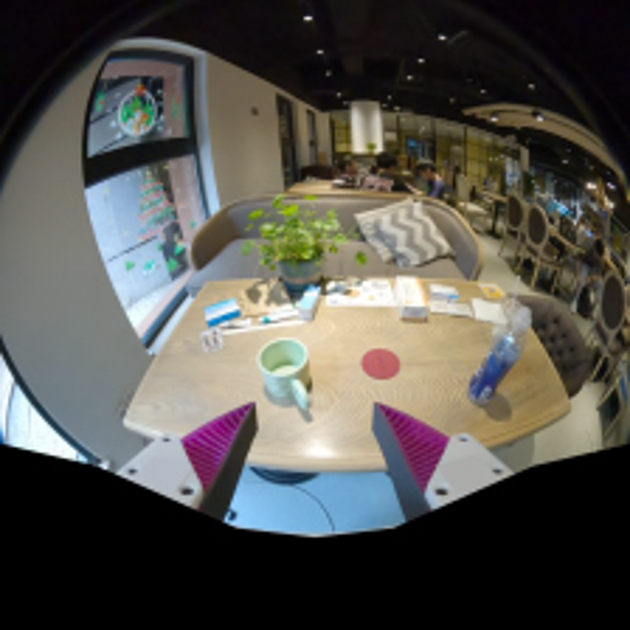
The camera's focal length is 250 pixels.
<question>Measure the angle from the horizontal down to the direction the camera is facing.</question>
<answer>39 deg</answer>
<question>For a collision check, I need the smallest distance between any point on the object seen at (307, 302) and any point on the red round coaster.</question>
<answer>19 centimetres</answer>
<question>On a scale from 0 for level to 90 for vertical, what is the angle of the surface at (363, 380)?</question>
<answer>0 deg</answer>
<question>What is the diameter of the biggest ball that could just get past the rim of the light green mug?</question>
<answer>10 centimetres</answer>
